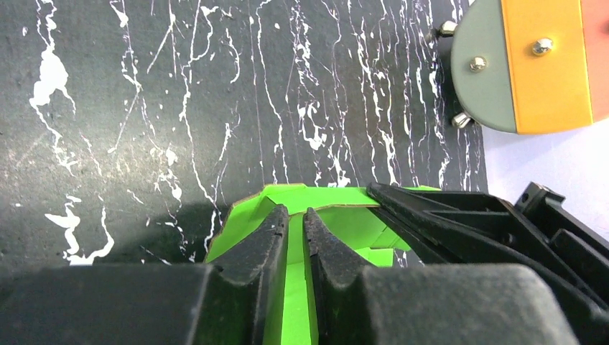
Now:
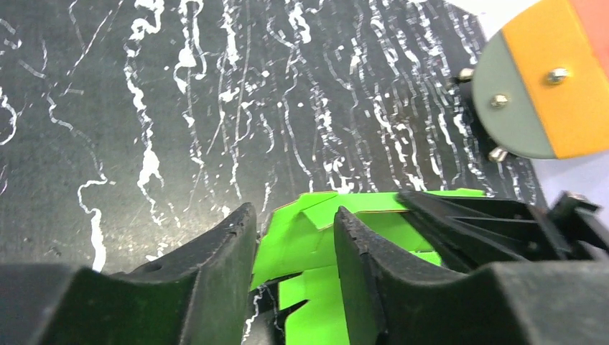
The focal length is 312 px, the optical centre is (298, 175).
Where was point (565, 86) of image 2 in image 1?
[546, 59]
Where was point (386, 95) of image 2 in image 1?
[371, 35]
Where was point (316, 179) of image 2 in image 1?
[286, 125]
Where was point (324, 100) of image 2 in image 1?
[305, 26]
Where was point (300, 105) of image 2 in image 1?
[277, 26]
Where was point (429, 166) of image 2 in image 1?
[400, 124]
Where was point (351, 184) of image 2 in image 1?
[324, 135]
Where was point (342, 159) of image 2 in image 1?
[317, 104]
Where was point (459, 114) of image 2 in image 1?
[434, 71]
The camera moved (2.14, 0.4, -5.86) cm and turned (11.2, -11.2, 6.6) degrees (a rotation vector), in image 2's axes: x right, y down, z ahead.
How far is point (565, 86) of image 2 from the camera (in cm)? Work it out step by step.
Same point in image 1: (546, 59)
Lens distortion: small
With the camera's turn undone = (546, 59) rotated by (-11.2, 11.2, -6.6) degrees = (627, 75)
Disparity in x = 627 − 565 = 62 px
Pixels from centre = 627 − 298 = 329 px
Depth = (focal length × move right − pixels from centre × move ahead) ÷ disparity = (312 × 2.14 − 329 × (-5.86)) ÷ 62 = (667.68 − (-1927.94)) ÷ 62 = 2595.62 ÷ 62 = 41.9 cm
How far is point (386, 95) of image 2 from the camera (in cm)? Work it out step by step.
Same point in image 1: (371, 35)
Lens distortion: small
With the camera's turn undone = (371, 35) rotated by (-11.2, 11.2, -6.6) degrees = (418, 86)
Disparity in x = 418 − 386 = 32 px
Pixels from centre = 418 − 298 = 120 px
Depth = (focal length × move right − pixels from centre × move ahead) ÷ disparity = (312 × 2.14 − 120 × (-5.86)) ÷ 32 = (667.68 − (-703.2)) ÷ 32 = 1370.88 ÷ 32 = 42.8 cm
